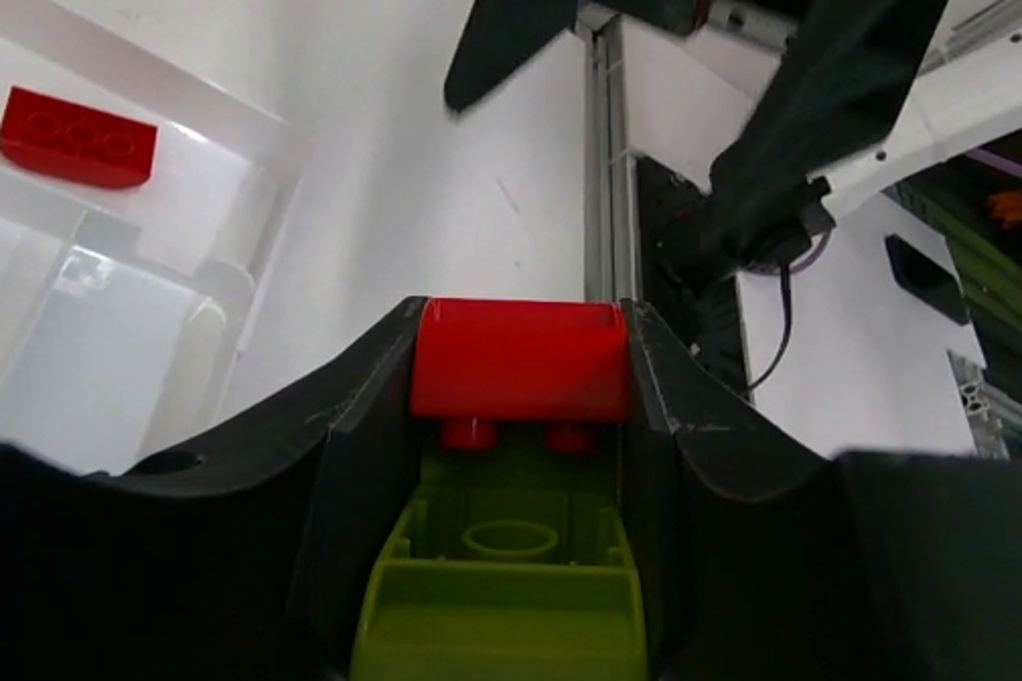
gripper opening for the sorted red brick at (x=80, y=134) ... 36 millimetres.
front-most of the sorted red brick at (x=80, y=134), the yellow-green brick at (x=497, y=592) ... The yellow-green brick.
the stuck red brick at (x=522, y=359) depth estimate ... 118 millimetres.
